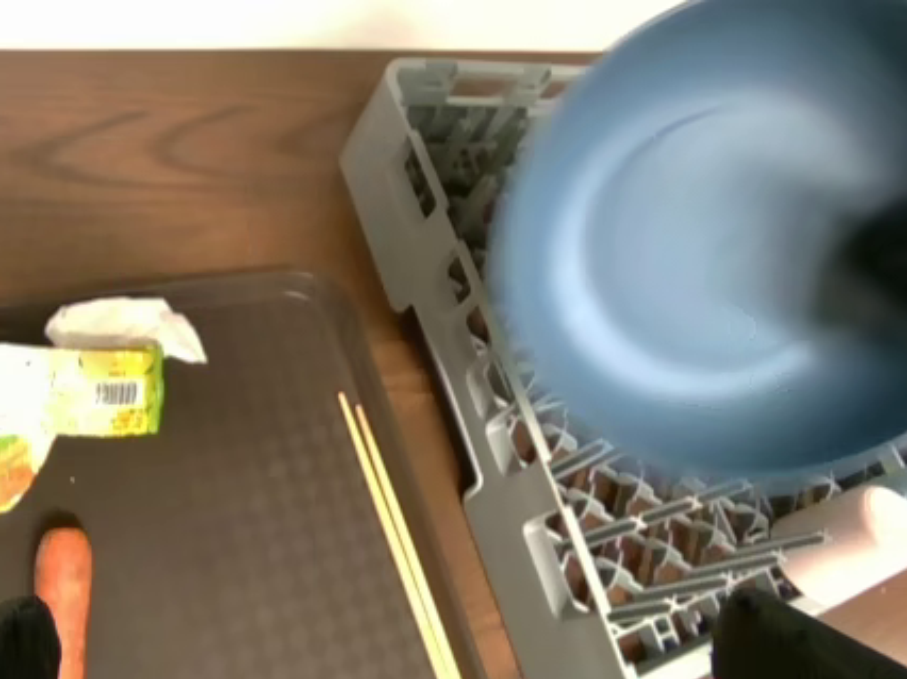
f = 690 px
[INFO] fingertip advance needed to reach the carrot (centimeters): 22.7
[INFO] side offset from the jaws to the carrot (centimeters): 17.5 to the left
